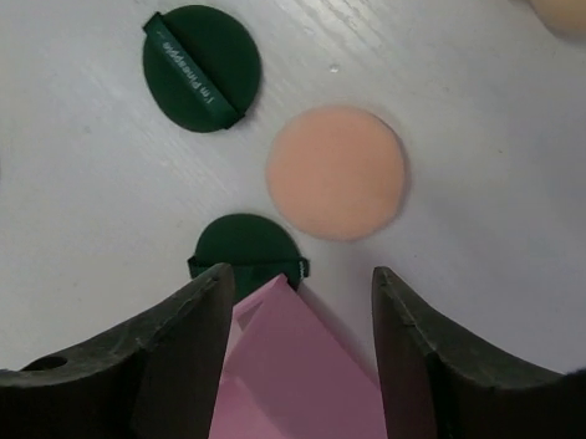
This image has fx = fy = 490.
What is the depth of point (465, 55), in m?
0.19
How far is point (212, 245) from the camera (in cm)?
23.6
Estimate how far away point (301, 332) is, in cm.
21.4
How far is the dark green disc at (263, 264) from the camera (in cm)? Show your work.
Actual size: about 5.2 cm
Opposite edges: (203, 233), (299, 284)
Size in pixels = sqrt((299 - 203)^2 + (284 - 233)^2) = 109 px
Distance from the camera = focal length * actual size / size in pixels = 490 * 5.2 / 109 = 23.4 cm
